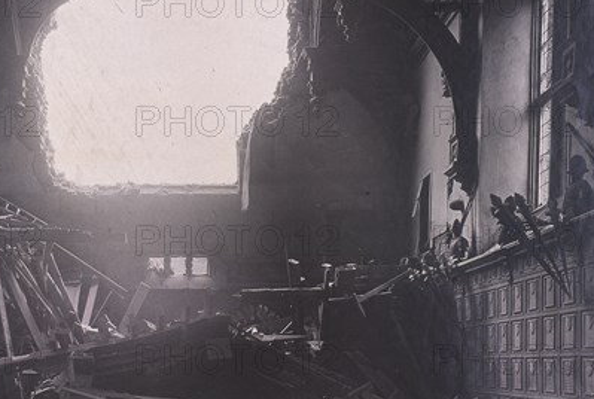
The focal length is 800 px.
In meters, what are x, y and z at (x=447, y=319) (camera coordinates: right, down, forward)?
(1.11, 0.89, 6.02)

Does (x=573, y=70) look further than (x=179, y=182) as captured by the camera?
No

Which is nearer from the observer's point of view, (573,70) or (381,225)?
(573,70)

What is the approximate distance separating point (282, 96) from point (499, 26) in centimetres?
171

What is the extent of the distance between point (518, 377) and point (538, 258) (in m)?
0.91

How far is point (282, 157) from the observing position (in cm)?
624

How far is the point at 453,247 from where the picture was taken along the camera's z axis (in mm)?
6081

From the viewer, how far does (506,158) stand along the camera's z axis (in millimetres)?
5777

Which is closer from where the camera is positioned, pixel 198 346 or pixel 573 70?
pixel 573 70

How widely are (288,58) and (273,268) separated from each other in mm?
1613

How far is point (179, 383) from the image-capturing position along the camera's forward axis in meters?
6.23

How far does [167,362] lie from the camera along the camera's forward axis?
20.9 feet

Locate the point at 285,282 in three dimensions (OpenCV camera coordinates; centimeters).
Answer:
(-9, 63, 615)

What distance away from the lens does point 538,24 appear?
5704mm

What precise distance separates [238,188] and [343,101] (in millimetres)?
1056

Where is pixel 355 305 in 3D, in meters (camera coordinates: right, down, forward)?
(0.44, 0.81, 6.16)

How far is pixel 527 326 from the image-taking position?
5.42 meters

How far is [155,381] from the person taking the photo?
246 inches

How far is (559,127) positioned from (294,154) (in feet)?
6.55

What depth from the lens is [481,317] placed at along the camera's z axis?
5.84 m

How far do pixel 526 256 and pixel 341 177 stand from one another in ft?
4.82
